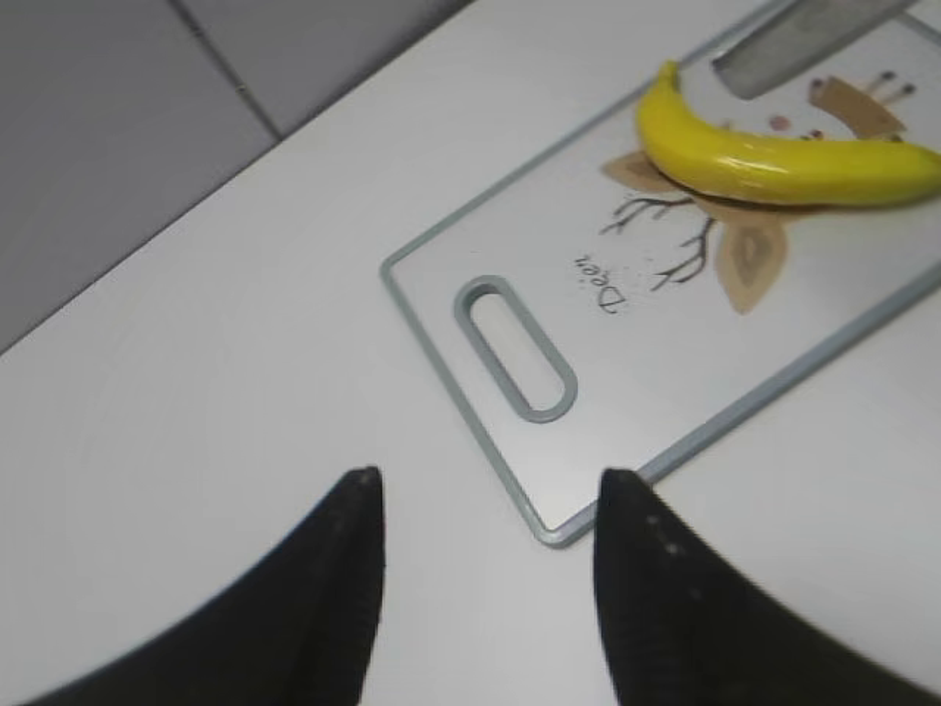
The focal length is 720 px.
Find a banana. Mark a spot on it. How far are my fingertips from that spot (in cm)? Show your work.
Where the fingertips would meet: pixel (487, 526), depth ≈ 12.0 cm
Banana: pixel (724, 162), depth ≈ 40.8 cm
Ahead = object depth − fingertip depth = 40.8 − 12.0 = 28.8 cm
Right of the fingertips ≈ 13.8 cm
Down from the fingertips ≈ -12.7 cm
Distance = √(ahead² + right² + down²) = √(28.8² + 13.8² + (-12.7)²) = 34.4 cm
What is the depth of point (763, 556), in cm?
34.9
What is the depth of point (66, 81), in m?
0.476
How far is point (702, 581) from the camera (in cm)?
8.3
